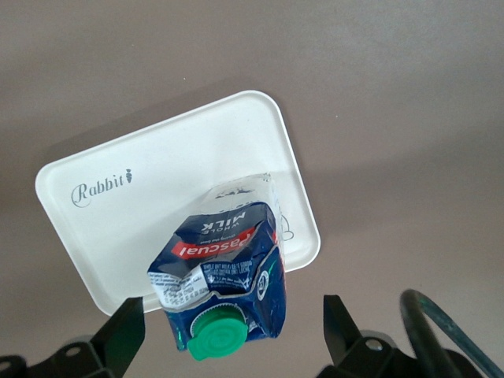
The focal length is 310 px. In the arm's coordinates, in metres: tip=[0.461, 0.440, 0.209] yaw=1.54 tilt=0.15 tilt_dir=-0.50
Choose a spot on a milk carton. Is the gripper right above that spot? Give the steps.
Milk carton: at (224, 267)
Spot straight below the gripper: (233, 301)
Error right in the picture ≈ -0.003 m
Error up in the picture ≈ 0.024 m
Picture right, in the arm's axes = (cos(yaw), sin(yaw)) = (cos(1.54), sin(1.54)) = (0.031, 1.000)
Picture up, in the arm's axes = (-sin(yaw), cos(yaw)) = (-1.000, 0.031)
Move = error right * picture right + error up * picture up = -0.003 * (0.031, 1.000) + 0.024 * (-1.000, 0.031) = (-0.024, -0.002) m
New position = tip + move = (0.461, 0.440) + (-0.024, -0.002) = (0.437, 0.438) m
Distance to move = sqrt((-0.024)^2 + (-0.002)^2) = 0.024 m
Lined up (within 0.02 m)? 0.024 >= 0.02, so no
